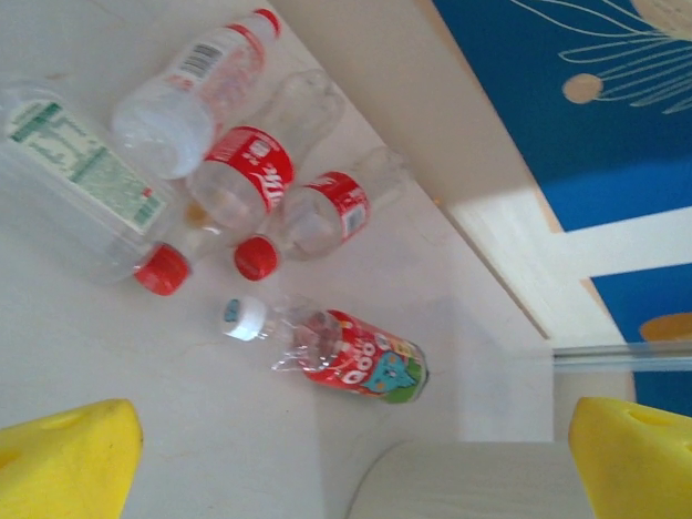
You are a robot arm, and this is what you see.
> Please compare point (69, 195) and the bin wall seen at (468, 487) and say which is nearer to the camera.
point (69, 195)
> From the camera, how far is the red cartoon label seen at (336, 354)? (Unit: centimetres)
33.3 centimetres
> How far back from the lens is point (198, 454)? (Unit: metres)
0.287 metres
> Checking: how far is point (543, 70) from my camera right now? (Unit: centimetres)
44.3 centimetres
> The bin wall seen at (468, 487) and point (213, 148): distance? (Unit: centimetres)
32.6 centimetres
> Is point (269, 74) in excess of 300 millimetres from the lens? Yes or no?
yes
